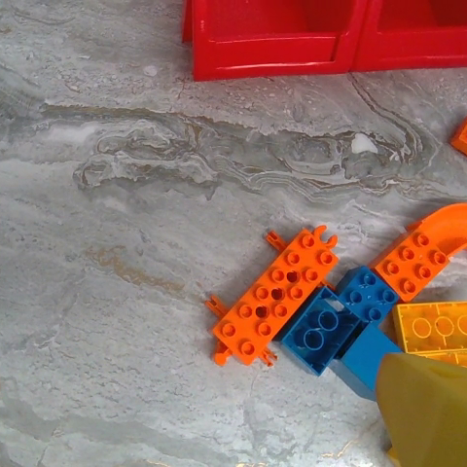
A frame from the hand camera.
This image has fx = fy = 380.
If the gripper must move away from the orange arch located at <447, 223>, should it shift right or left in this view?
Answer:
left
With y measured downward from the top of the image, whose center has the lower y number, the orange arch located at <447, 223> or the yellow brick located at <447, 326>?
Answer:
the orange arch
